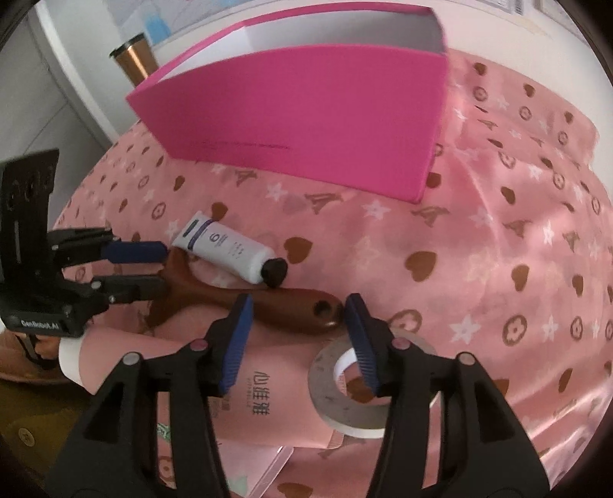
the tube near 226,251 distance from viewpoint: 14 centimeters
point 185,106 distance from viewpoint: 16 centimeters
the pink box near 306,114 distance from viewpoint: 12 centimeters
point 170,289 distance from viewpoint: 14 centimeters
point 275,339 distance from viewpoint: 13 centimeters
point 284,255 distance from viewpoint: 15 centimeters
